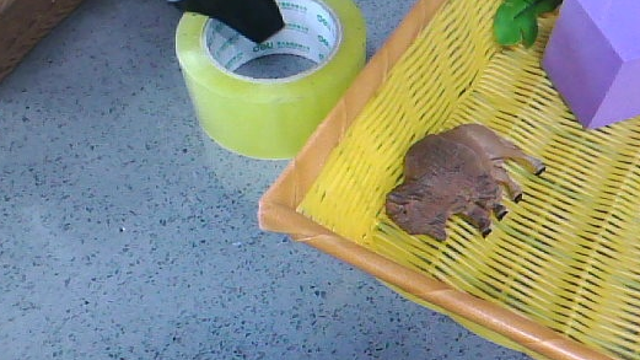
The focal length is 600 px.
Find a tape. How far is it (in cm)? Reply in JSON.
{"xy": [269, 81], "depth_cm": 33.1}
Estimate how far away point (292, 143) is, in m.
0.355
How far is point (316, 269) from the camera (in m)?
0.323
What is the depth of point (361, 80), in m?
0.291
